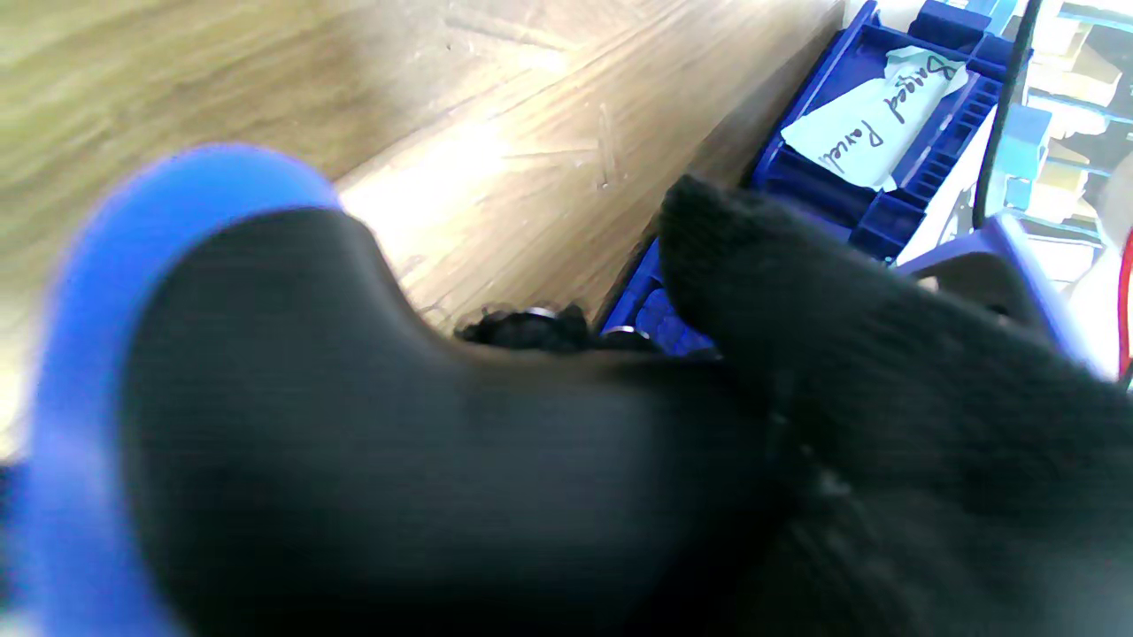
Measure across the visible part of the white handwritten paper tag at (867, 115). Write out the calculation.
Real size ≈ 12.2 cm
Edge pixels: (831, 171), (914, 47)
Size in pixels = √((914 − 831)² + (171 − 47)²) = 149 px
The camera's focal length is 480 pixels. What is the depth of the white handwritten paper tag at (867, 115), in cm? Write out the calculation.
Depth = focal length × real size ÷ size in pixels = 480 × 12.2 ÷ 149 = 39.3 cm
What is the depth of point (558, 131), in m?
0.204
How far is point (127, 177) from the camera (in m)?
0.101
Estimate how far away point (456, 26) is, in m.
0.142
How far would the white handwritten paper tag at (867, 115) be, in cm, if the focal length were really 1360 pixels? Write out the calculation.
Depth = focal length × real size ÷ size in pixels = 1360 × 12.2 ÷ 149 = 111.4 cm
